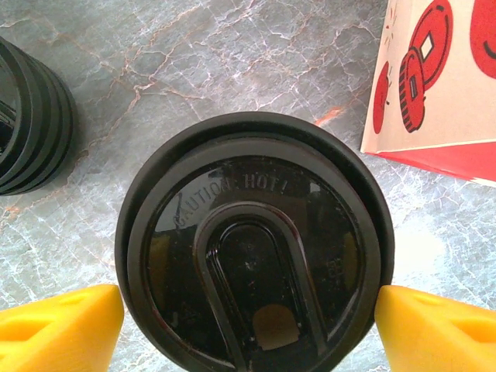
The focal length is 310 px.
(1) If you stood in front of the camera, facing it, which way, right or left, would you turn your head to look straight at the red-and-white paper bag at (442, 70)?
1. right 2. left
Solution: 2
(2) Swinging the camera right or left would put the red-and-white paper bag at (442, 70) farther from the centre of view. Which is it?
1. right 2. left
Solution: 2
